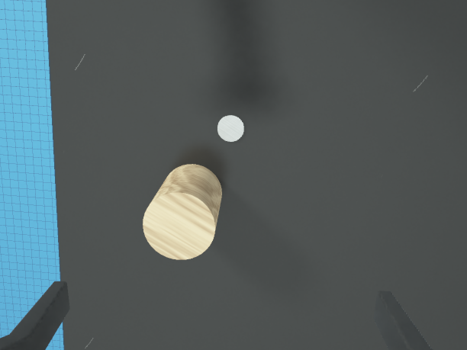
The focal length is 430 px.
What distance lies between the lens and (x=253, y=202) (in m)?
0.408

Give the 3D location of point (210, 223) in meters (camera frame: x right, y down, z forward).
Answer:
(-0.017, 0.037, 0.329)

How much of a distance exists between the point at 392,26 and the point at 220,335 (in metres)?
0.339

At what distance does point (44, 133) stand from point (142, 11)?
1010 mm

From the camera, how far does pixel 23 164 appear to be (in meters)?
1.281

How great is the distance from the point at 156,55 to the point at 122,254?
19.9 cm

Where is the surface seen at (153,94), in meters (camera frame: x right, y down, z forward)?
(-0.072, -0.072, 0.382)

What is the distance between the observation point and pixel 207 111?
38.5 cm

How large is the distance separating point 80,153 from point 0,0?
39.51 inches

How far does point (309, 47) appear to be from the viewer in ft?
1.200

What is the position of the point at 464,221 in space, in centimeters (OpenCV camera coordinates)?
(21.3, 4.3, 40.6)

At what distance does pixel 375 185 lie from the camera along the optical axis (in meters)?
0.399

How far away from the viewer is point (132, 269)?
43.5 centimetres

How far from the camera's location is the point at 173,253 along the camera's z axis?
0.338m

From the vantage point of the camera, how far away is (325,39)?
36.3 centimetres

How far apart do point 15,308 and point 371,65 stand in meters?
1.470

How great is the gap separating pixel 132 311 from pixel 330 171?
25.0cm

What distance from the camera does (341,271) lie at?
16.76 inches
